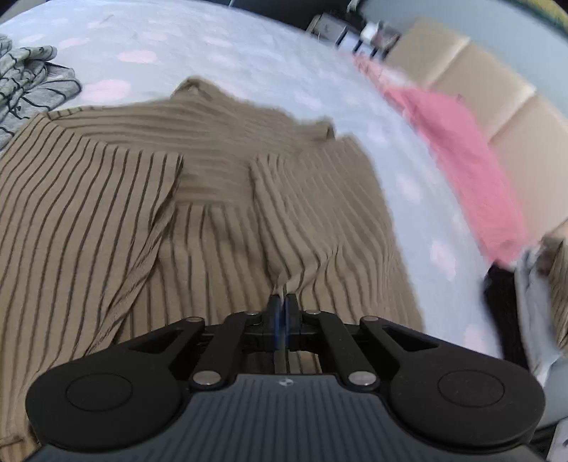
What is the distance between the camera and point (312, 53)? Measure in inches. 30.9 in
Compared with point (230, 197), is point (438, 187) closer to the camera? no
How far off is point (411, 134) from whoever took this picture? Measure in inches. 26.8 in
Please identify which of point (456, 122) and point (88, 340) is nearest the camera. point (88, 340)
